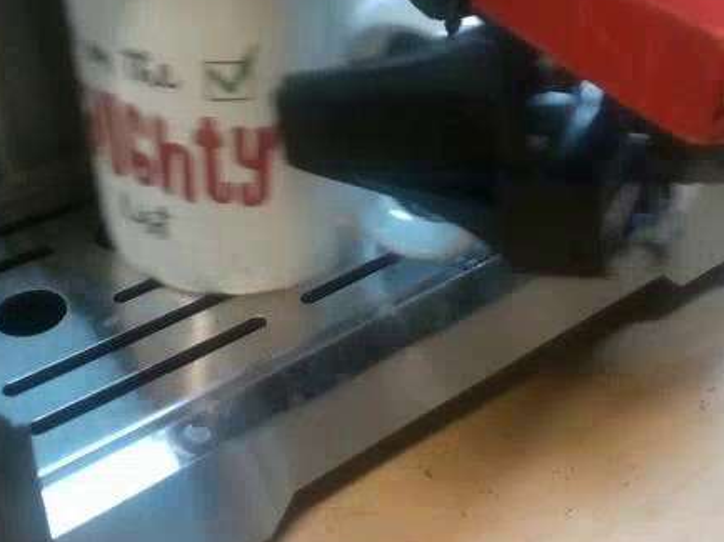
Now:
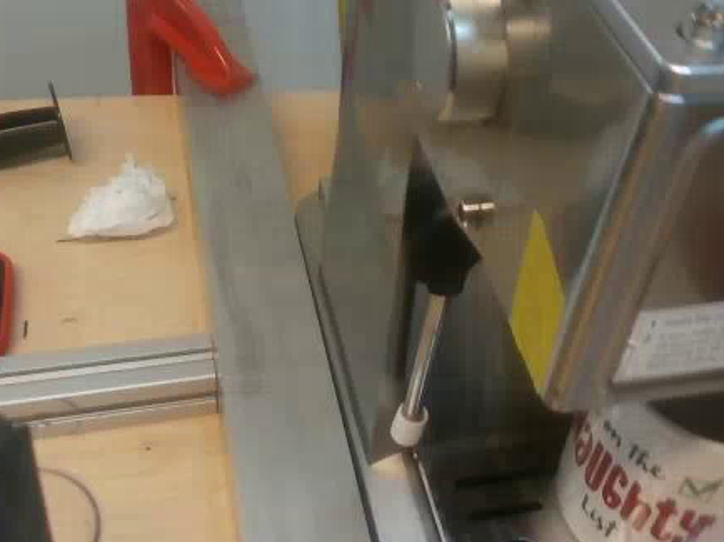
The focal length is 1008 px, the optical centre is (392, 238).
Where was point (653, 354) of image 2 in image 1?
out of view
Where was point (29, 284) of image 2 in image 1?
out of view
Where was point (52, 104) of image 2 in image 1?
out of view
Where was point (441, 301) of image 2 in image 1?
out of view
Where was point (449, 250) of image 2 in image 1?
out of view
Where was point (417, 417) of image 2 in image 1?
out of view
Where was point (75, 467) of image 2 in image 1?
out of view
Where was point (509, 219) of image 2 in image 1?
out of view
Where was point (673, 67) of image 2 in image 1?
out of view
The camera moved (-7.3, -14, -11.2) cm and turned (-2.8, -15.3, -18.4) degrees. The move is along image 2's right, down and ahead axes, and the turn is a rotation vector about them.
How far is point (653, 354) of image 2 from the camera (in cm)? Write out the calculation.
Match in image 1: out of view, so can't triangulate
Depth ≈ 23.5 cm
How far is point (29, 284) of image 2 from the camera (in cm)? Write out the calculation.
Match in image 1: out of view, so can't triangulate
Depth ≈ 54.8 cm
